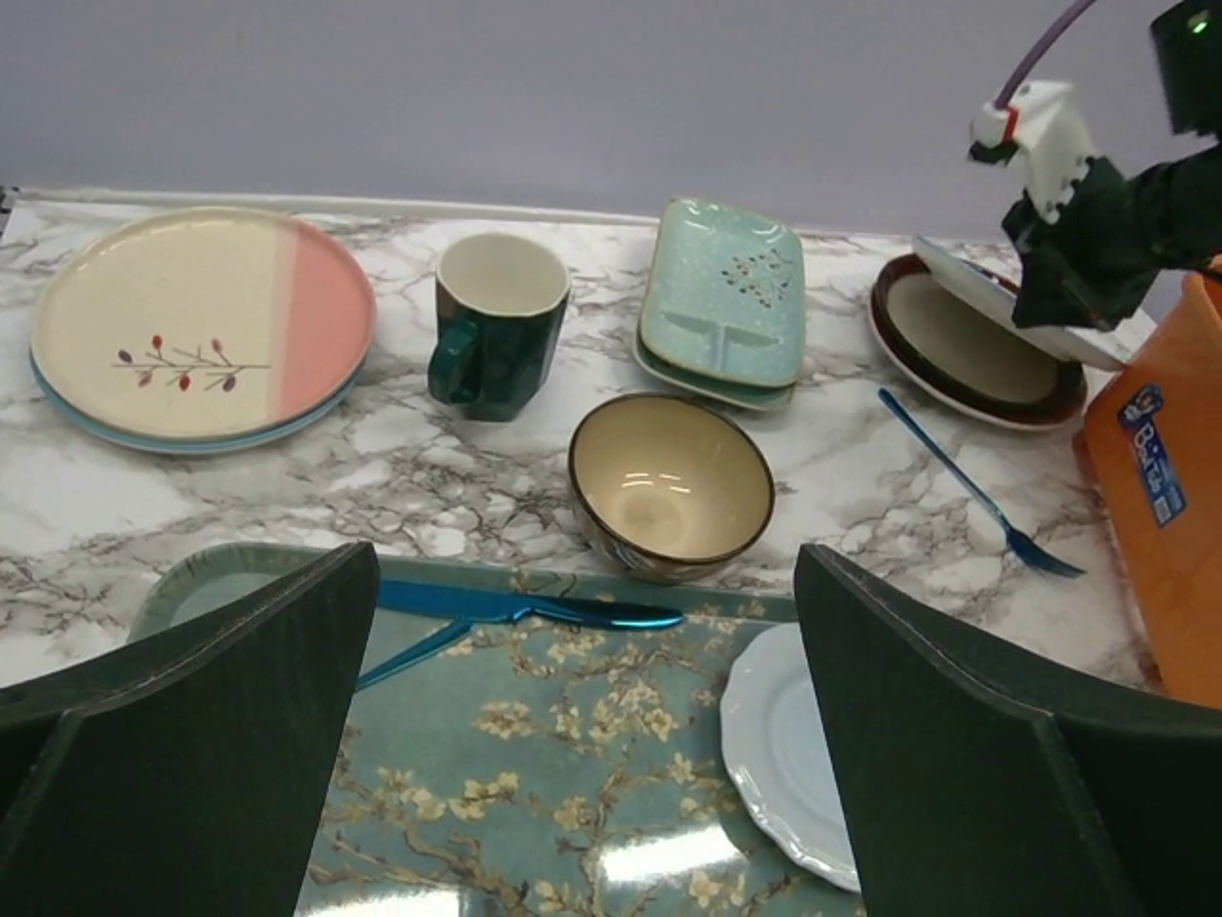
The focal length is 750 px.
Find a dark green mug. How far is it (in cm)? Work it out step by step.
Location: (503, 287)
Endpoints: (492, 418), (507, 233)
Size in pixels = √((507 − 492)² + (418 − 233)²) = 186 px
Actual size ≈ 12.4 cm
Distance from the camera = focal length × actual size ÷ size in pixels = 750 × 12.4 ÷ 186 = 50.0 cm
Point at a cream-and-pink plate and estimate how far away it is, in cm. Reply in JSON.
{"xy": [205, 323], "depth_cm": 50.4}
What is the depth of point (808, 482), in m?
0.568
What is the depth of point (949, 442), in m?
0.632
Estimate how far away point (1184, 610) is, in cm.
48.9
